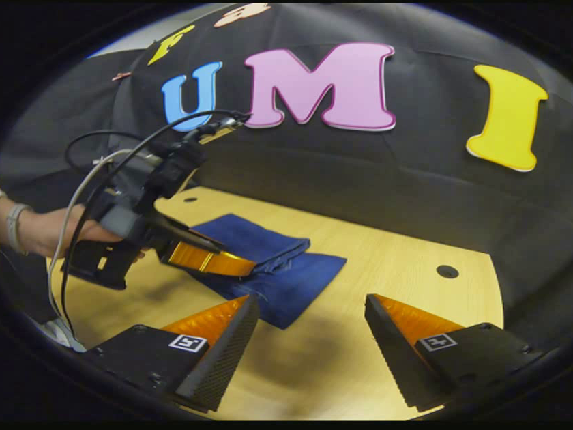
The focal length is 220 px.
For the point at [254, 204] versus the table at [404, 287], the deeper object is the point at [254, 204].
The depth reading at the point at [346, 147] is 0.449 m.
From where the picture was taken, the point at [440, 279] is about 0.350 m away.
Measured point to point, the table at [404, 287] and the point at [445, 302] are 0.091 m apart.
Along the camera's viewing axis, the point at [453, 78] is 0.245 m out.
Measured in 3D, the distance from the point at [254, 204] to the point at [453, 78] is 0.666 m.
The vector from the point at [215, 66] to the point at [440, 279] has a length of 0.861 m.
